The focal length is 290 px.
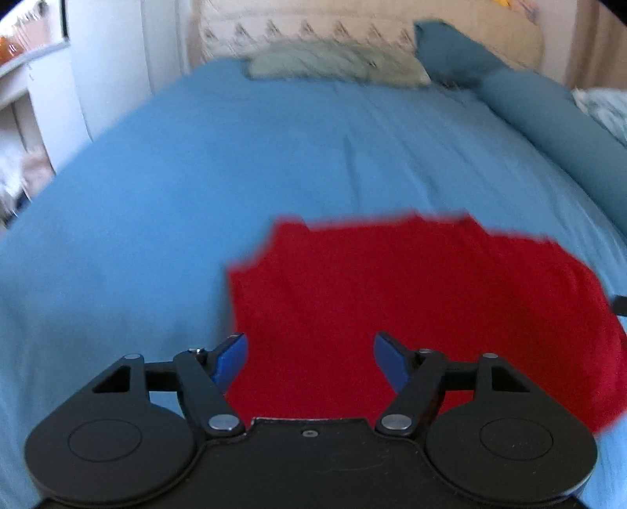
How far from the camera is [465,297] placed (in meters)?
0.254

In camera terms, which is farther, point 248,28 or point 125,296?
point 248,28

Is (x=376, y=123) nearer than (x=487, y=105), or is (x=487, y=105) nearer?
(x=376, y=123)

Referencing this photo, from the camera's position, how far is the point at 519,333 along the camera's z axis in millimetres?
227

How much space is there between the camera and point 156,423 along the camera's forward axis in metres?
0.056

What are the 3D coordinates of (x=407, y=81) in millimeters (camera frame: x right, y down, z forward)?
(345, -690, 826)

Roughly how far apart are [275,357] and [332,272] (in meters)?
0.097

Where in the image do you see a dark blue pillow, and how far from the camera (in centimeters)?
[451,51], 89.1 centimeters

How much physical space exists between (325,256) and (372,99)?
646mm

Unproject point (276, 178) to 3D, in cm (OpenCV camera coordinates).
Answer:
(-4.5, -13.3, 38.1)

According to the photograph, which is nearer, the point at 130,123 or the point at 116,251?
the point at 116,251

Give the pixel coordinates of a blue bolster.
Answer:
(557, 129)

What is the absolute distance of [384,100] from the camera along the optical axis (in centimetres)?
69.0

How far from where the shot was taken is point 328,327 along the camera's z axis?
231mm

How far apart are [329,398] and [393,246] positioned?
0.565 ft

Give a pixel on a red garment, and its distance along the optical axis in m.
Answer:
[412,298], 0.253 m

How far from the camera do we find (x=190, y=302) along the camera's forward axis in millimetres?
245

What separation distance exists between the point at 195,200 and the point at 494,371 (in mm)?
357

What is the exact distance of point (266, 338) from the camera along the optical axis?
224mm

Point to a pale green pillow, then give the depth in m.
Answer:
[337, 65], 0.812 m

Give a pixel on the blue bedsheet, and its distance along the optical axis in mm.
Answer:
(196, 176), 380 mm

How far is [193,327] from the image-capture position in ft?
0.750
